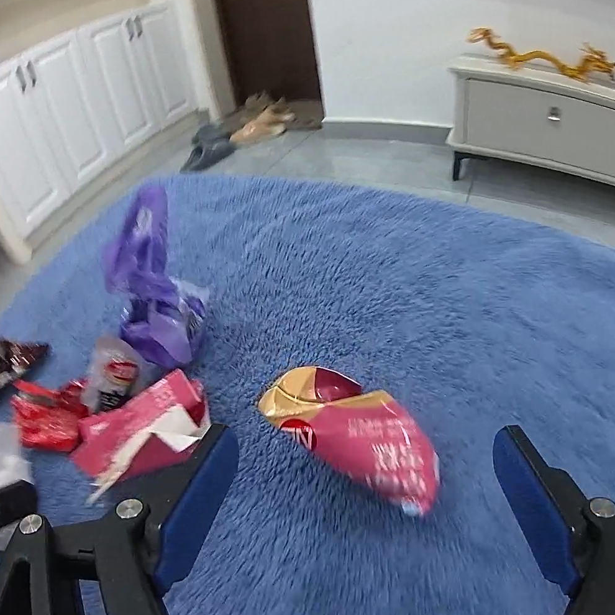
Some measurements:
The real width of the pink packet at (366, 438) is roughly 3.3 centimeters.
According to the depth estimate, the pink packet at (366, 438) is 12.5 centimeters from the camera.
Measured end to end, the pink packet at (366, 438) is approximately 7.0 centimeters.
